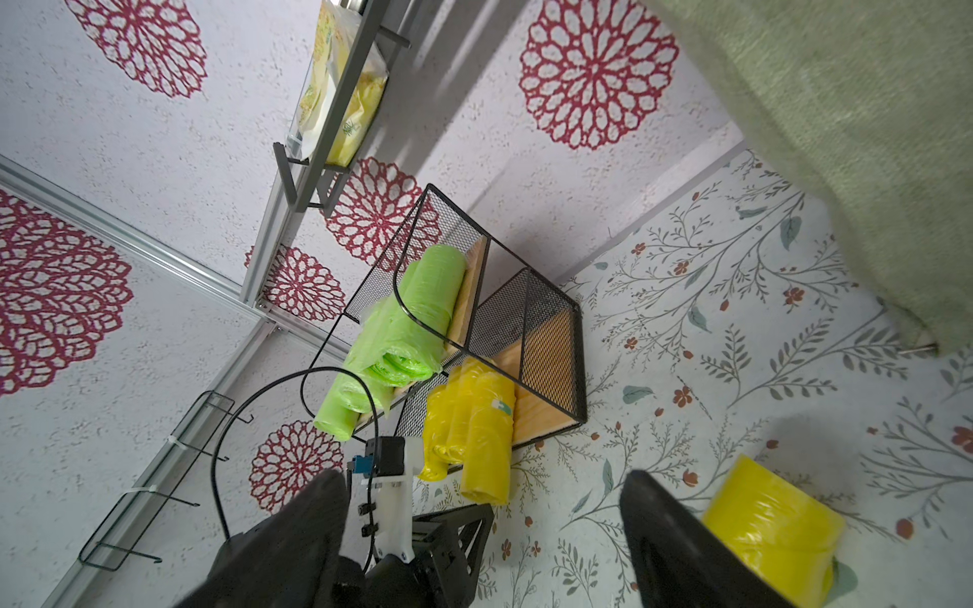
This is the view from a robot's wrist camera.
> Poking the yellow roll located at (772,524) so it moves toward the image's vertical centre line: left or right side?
Right
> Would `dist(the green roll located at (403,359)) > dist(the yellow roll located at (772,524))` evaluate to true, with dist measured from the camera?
Yes
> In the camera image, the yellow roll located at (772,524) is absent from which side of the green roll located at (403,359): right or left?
Left
